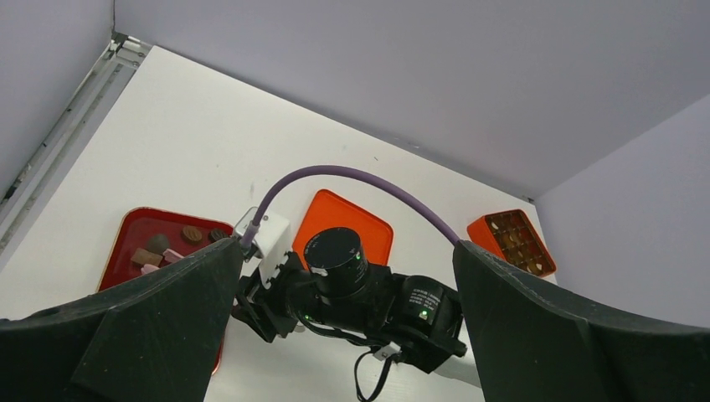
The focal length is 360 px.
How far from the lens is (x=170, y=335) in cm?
9.4

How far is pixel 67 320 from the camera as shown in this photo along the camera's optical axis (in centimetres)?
6.7

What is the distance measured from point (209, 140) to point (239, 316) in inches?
14.57

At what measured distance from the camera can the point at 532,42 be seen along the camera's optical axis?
0.72 metres

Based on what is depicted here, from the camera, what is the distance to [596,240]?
94.8 cm

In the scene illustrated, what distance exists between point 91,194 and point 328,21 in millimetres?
505

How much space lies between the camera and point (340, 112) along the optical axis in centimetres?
88.2

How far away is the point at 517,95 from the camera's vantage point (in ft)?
2.73

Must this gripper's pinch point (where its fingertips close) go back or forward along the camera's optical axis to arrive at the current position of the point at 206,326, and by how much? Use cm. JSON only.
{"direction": "back", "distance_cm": 3.4}

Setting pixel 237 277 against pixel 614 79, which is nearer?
pixel 237 277

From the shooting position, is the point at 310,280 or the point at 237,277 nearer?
the point at 237,277

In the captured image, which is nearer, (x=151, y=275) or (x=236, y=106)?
(x=151, y=275)

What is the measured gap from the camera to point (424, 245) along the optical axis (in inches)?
31.86

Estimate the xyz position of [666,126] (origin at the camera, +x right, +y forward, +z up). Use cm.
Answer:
(74.3, 87.2, 19.0)

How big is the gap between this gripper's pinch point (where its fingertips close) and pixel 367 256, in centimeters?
57.6

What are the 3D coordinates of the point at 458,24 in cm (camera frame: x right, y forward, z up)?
(18.9, 69.5, 34.7)

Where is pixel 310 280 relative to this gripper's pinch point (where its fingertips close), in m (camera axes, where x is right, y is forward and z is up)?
(-0.050, 0.252, -0.066)

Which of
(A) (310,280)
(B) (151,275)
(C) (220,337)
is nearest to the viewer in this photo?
(B) (151,275)

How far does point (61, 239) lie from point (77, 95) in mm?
300

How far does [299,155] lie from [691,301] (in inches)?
33.99

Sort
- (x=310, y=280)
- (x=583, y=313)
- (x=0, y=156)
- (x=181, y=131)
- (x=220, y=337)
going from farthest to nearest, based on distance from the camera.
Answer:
1. (x=181, y=131)
2. (x=0, y=156)
3. (x=310, y=280)
4. (x=220, y=337)
5. (x=583, y=313)

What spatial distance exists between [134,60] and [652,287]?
1.20m

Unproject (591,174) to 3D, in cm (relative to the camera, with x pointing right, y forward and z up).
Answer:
(65.0, 101.1, 8.6)

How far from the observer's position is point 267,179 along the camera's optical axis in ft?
2.29

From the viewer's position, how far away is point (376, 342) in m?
0.35

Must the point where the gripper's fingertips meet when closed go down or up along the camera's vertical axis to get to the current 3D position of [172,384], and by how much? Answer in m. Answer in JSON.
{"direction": "down", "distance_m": 0.031}

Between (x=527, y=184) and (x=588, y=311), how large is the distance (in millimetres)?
1131
